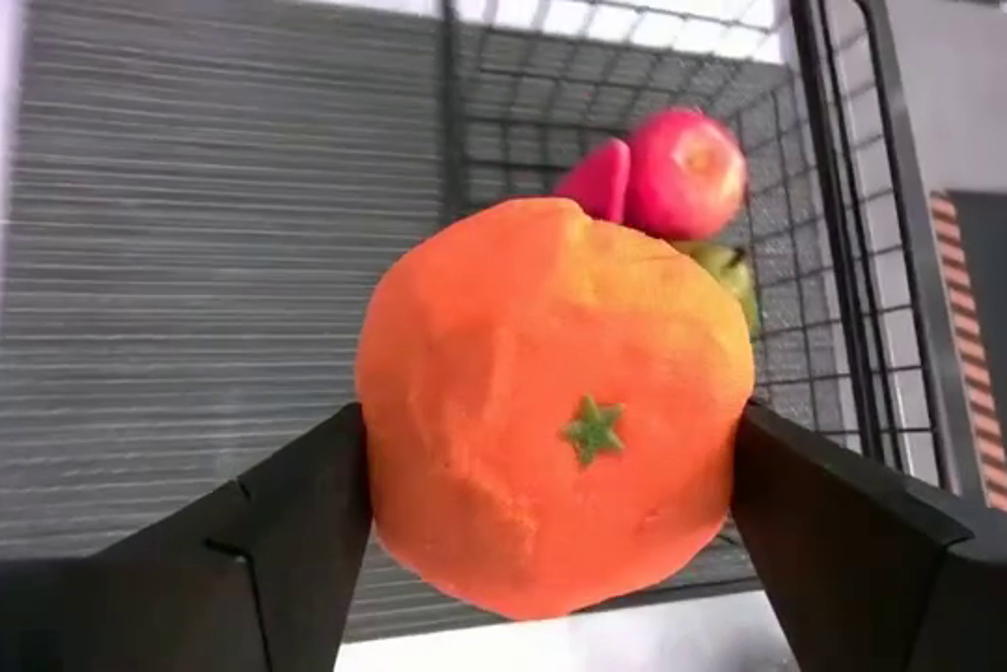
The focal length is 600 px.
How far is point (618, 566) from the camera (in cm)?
9.2
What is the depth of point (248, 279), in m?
0.321
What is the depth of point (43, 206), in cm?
30.1
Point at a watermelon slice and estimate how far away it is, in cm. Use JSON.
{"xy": [592, 183], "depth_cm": 31.7}
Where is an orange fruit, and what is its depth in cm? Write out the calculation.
Pixel: (554, 379)
Opposite edges: (529, 198), (587, 604)
Size in the image = sqrt((587 - 529)^2 + (604 - 198)^2) = 410 px
Real size ≈ 6.6 cm
Distance from the camera = focal length * real size / size in the image = 600 * 6.6 / 410 = 9.7 cm
